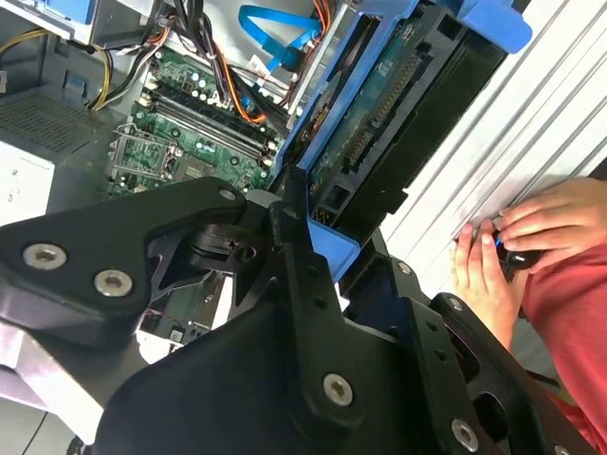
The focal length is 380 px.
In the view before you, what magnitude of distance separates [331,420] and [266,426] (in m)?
0.011

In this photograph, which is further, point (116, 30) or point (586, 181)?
point (586, 181)

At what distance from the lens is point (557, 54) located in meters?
0.413

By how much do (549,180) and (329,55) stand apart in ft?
1.220

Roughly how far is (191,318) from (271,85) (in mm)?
277

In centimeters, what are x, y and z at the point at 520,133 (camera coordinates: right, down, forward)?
(26.8, -11.3, 45.8)

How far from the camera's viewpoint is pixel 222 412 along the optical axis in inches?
2.42

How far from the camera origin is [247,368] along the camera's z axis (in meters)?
0.071

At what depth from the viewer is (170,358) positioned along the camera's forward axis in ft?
0.218

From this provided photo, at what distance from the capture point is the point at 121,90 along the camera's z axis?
411mm

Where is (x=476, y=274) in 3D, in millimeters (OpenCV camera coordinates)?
(237, 68, 508)

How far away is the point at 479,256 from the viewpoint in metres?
0.504

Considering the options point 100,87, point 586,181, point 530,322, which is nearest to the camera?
point 100,87

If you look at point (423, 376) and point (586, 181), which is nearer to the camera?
point (423, 376)

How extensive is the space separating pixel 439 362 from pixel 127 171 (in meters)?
0.464

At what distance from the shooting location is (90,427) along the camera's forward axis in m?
0.063

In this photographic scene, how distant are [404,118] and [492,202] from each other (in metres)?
0.453

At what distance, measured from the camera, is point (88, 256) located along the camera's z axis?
0.233 ft

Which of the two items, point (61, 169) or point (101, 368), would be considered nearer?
point (101, 368)

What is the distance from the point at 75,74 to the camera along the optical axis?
420 millimetres

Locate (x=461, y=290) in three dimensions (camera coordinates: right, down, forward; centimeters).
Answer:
(23.1, 9.5, 54.2)

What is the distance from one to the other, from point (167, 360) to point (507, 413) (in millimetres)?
84

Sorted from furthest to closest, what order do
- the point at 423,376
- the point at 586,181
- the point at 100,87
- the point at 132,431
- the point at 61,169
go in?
1. the point at 586,181
2. the point at 100,87
3. the point at 61,169
4. the point at 423,376
5. the point at 132,431
